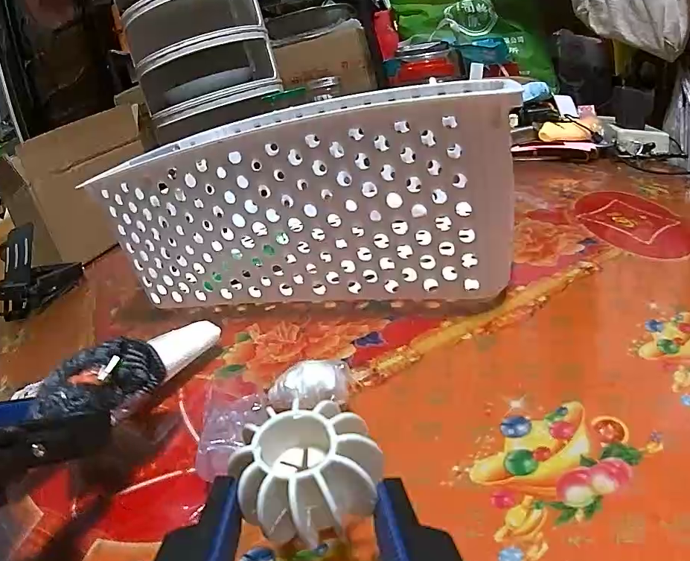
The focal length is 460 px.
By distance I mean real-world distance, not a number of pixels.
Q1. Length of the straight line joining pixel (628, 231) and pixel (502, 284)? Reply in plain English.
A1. The straight-line distance between pixel (628, 231) and pixel (502, 284) is 176mm.

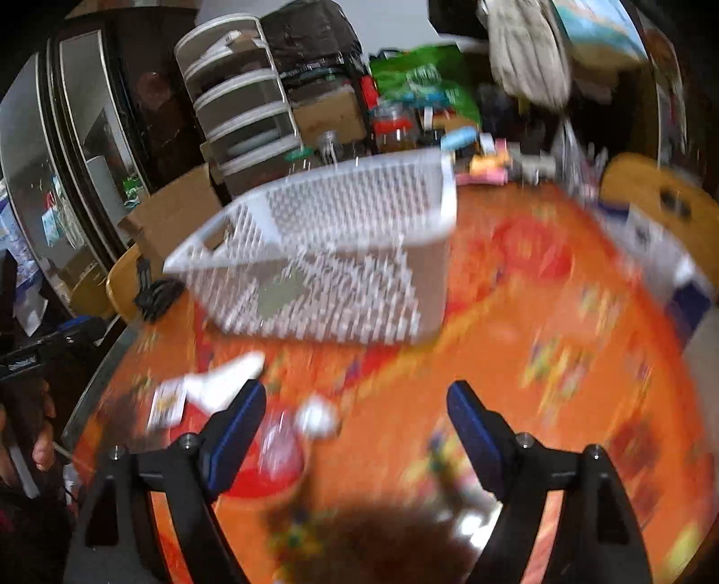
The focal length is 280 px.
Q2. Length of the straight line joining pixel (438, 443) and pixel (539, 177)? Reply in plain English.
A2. The straight-line distance between pixel (438, 443) and pixel (539, 177) is 565mm.

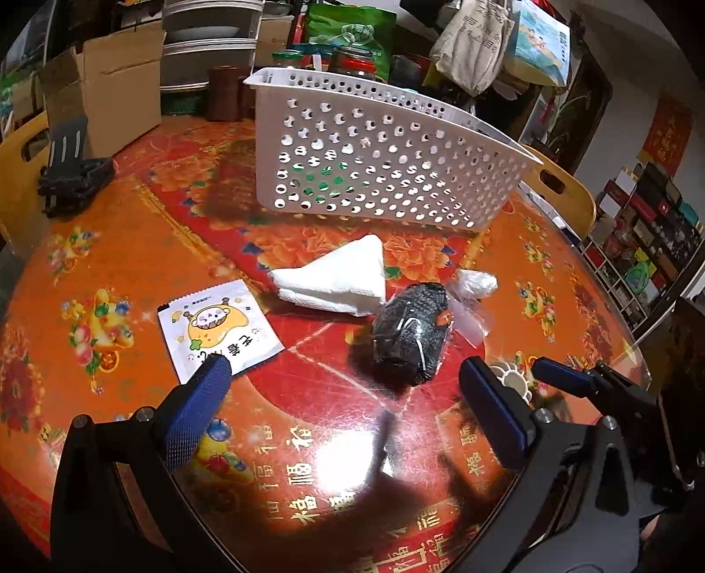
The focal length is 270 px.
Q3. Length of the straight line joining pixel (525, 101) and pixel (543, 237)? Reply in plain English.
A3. The straight-line distance between pixel (525, 101) and pixel (543, 237) is 963mm.

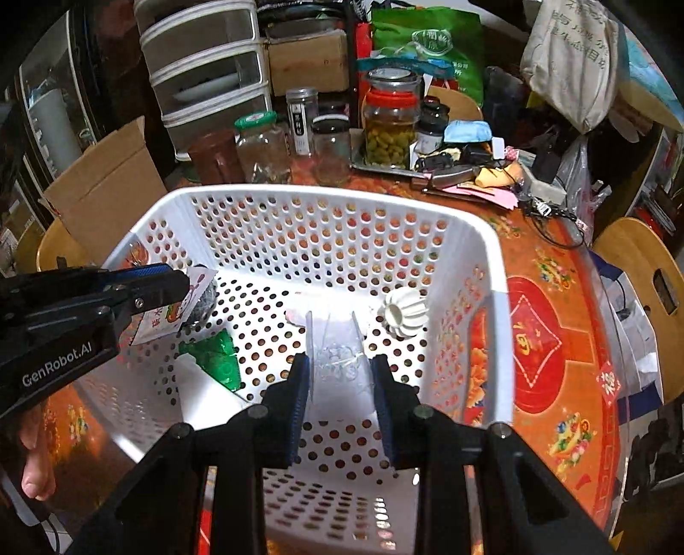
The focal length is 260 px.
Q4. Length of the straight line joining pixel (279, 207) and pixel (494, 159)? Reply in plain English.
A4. The straight-line distance between pixel (279, 207) and pixel (494, 159) is 411mm.

